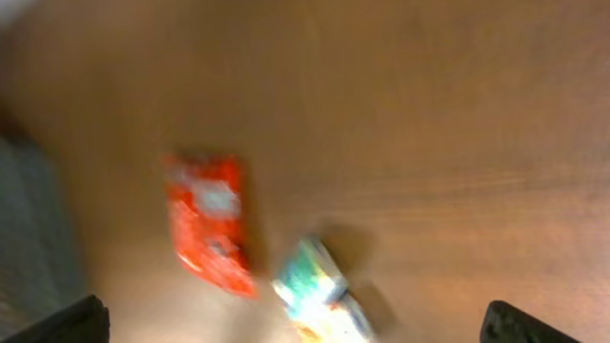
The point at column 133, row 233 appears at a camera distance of 579 mm.
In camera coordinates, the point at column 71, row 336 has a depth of 77 mm.
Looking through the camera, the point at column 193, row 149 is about 473 mm away.
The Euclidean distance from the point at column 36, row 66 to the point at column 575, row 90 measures 714 mm.
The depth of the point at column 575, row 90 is 274 mm.
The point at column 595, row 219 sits 285 mm from the camera.
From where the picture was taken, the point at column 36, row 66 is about 609 mm away.
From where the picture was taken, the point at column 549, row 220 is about 300 mm away.
